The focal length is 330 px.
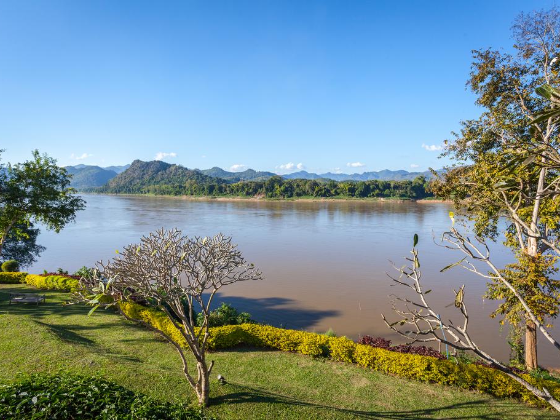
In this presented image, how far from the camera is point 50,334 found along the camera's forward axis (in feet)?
31.0

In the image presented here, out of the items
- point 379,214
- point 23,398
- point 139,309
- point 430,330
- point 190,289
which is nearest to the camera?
point 430,330

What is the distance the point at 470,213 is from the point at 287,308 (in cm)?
873

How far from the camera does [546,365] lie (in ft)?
34.6

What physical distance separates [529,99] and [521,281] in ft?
21.7

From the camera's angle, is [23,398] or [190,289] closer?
[23,398]

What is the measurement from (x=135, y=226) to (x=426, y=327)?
38.9 metres

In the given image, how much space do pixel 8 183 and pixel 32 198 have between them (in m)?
1.14

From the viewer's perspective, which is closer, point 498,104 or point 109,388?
point 109,388

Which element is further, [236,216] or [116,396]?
[236,216]

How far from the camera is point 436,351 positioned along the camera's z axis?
30.6 ft

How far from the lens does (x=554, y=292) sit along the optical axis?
28.6 feet

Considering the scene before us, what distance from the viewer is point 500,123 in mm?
9860

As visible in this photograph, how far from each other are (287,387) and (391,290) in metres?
11.7

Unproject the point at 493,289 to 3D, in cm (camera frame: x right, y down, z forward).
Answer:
(656, 246, 987)

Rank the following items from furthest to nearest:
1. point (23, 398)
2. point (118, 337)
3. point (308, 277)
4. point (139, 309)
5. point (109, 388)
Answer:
point (308, 277), point (139, 309), point (118, 337), point (109, 388), point (23, 398)

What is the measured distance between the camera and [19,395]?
3662 millimetres

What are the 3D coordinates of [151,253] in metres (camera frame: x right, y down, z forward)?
(-2.47, 0.83, 6.33)

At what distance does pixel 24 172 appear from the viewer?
1654 cm

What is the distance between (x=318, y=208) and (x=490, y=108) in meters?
59.3

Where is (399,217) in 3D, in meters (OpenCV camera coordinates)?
(18.61, 1.26, 50.10)

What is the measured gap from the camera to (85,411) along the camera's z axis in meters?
3.72

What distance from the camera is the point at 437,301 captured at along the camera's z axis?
15699mm
